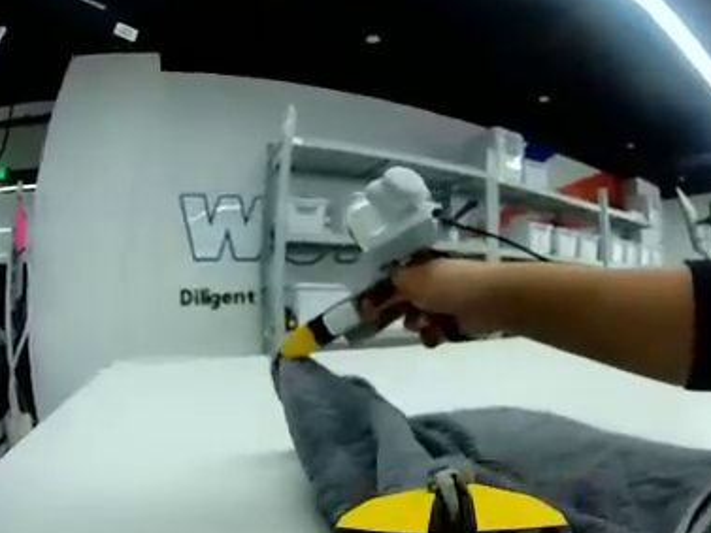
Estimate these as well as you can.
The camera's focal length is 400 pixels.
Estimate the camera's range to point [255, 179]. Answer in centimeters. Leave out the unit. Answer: 280.3
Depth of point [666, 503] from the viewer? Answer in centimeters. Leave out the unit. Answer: 16.8
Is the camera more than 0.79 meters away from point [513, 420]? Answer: No.
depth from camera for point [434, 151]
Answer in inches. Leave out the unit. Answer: 137.0
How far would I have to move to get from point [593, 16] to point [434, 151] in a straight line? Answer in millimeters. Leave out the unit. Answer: 1848
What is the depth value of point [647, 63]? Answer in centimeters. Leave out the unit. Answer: 227.9
